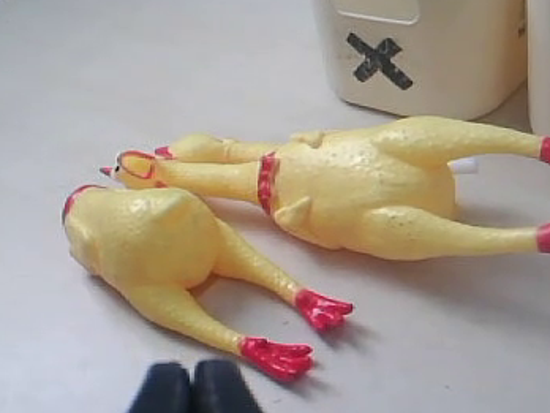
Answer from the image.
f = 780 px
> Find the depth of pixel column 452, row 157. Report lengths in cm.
48.2 cm.
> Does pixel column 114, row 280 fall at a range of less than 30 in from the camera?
Yes.
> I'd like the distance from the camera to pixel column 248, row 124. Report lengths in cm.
70.2 cm.
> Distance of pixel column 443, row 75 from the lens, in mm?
610 mm.
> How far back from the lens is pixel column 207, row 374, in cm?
11.1 cm.
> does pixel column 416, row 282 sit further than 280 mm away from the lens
Yes.
